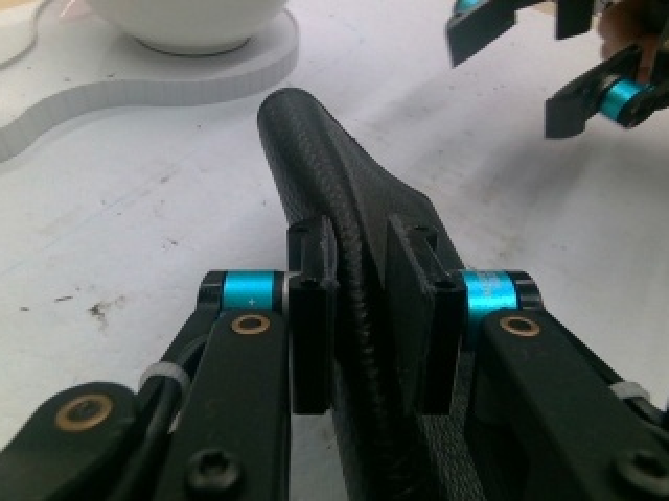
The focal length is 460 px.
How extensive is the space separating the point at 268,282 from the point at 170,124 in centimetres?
18.9

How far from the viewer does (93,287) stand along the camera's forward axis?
0.169 metres

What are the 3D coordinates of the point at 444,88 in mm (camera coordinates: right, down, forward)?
(76, -113, 318)

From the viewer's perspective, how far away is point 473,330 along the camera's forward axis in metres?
0.083

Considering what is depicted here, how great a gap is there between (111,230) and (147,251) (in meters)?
0.020

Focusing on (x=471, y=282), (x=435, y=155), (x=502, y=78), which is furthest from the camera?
(x=502, y=78)

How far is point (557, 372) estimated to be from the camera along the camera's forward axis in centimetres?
6.4

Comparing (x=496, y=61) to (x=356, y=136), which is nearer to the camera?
(x=356, y=136)

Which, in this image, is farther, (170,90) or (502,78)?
(502,78)

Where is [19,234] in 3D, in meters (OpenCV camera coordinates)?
(-0.129, -0.006, 0.180)

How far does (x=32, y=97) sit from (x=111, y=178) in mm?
65

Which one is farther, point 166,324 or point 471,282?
point 166,324

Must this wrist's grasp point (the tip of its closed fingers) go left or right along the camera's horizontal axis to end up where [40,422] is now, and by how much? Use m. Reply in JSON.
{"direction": "left", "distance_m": 0.041}

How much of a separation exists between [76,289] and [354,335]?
0.122m

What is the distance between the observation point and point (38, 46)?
0.839 feet

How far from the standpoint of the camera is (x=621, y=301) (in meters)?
0.206

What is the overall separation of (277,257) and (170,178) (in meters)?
0.070

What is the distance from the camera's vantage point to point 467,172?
255 millimetres

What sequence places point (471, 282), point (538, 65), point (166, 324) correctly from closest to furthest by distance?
1. point (471, 282)
2. point (166, 324)
3. point (538, 65)

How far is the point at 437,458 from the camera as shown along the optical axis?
8.9 centimetres

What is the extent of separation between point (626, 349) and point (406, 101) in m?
0.191

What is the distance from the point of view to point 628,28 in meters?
0.229

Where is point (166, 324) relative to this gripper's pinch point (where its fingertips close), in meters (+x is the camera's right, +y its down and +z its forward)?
(-0.067, 0.020, 0.050)

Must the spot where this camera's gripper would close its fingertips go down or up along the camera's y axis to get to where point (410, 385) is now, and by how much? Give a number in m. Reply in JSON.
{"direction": "down", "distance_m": 0.019}

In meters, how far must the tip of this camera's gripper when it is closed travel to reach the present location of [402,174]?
0.143

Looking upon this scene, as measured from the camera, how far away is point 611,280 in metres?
0.214

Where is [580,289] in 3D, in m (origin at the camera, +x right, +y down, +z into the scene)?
(0.110, 0.017, 0.207)
